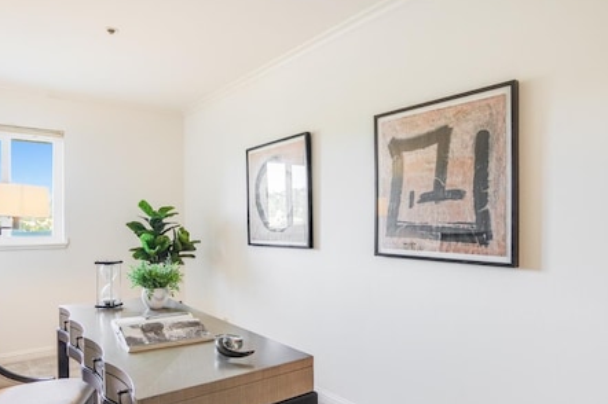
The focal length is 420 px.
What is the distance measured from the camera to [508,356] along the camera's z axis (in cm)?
184

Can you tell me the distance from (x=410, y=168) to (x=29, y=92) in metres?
3.47

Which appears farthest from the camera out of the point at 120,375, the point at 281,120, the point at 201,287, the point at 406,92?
the point at 201,287

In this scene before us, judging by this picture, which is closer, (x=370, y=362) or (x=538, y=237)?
(x=538, y=237)

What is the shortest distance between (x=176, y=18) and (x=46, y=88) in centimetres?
193

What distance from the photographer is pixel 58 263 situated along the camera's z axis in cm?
378

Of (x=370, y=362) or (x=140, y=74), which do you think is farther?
(x=140, y=74)

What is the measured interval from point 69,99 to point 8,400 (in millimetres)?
3113

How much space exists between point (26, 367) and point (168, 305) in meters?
2.15

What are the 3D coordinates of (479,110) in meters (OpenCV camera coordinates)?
(0.79, -0.41, 1.95)

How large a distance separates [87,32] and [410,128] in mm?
2100

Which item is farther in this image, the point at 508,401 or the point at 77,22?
the point at 77,22

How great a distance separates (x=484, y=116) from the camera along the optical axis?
6.32 feet

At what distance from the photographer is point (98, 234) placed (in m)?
4.01

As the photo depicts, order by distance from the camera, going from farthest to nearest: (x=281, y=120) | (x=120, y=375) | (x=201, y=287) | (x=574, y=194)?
1. (x=201, y=287)
2. (x=281, y=120)
3. (x=574, y=194)
4. (x=120, y=375)

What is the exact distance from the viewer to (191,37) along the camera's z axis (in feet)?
9.20

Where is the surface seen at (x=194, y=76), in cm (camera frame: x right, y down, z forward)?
(-91, -104, 352)

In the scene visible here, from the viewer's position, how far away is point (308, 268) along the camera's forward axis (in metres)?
2.92

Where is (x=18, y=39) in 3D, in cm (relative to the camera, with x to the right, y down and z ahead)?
(-187, -106, 276)

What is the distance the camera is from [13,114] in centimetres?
366

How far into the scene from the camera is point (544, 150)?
1.76 meters

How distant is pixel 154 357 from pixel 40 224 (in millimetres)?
3082

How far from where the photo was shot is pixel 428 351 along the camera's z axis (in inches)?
84.2
